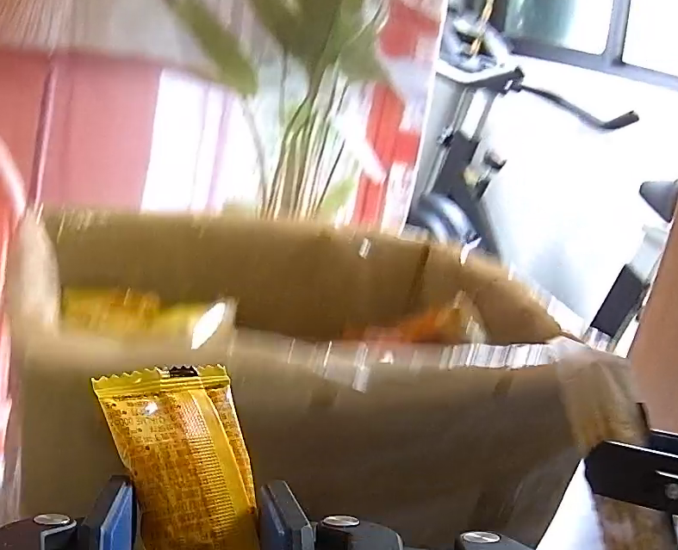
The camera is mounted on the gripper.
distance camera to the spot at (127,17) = 51 cm
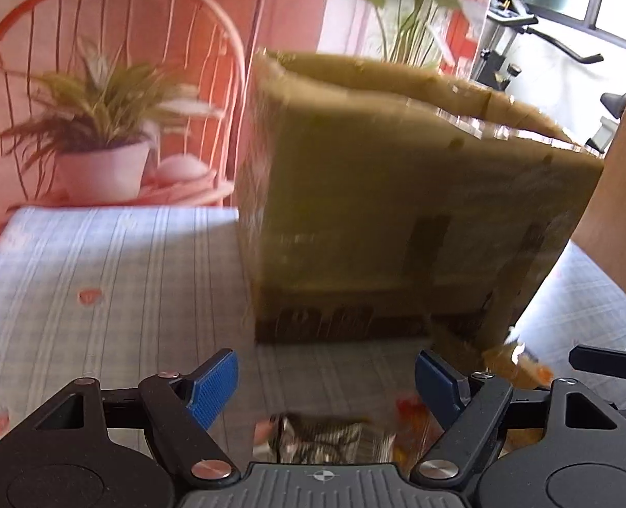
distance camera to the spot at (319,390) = 30 cm
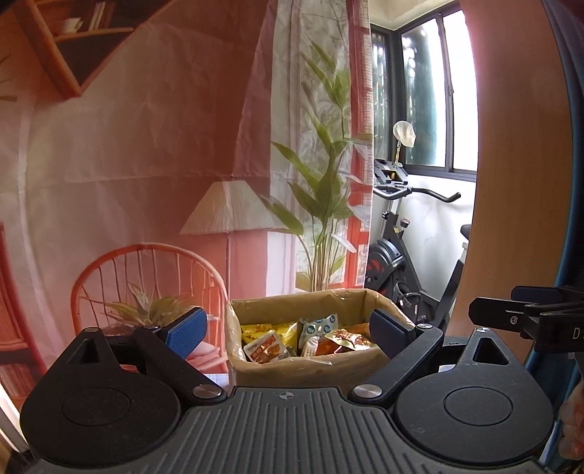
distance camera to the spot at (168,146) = 51 cm
